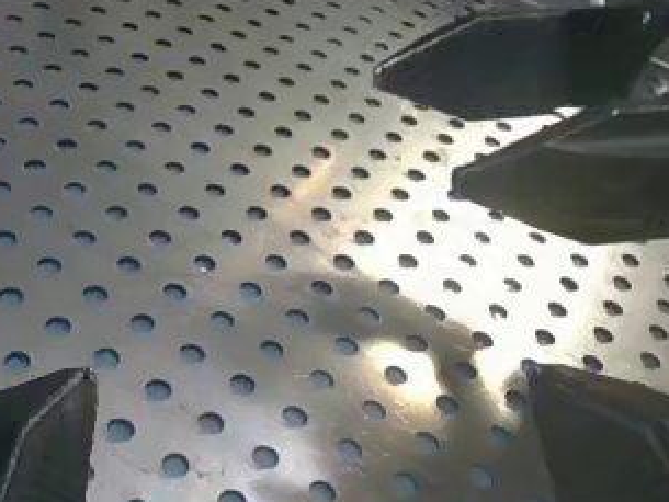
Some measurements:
1. Can you tell me which is farther away, the point at <441, 194> or the point at <632, 33>?
1. the point at <632, 33> 2. the point at <441, 194>
2. the point at <441, 194>
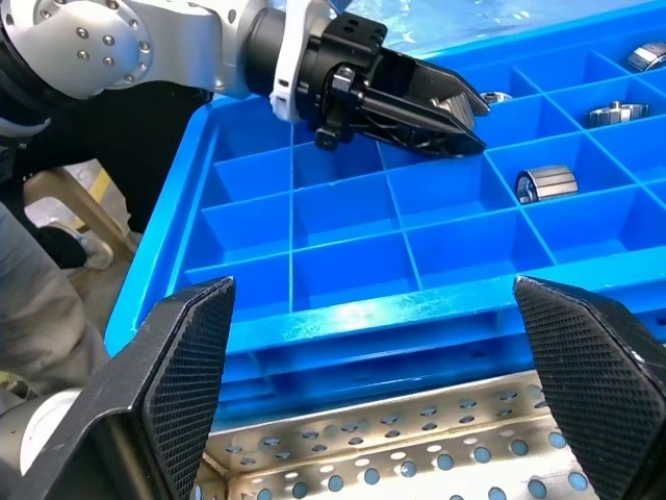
2. Can you tell me which is farther away, the point at <609, 102> or the point at <170, 213>?
1. the point at <170, 213> 2. the point at <609, 102>
2. the point at <609, 102>
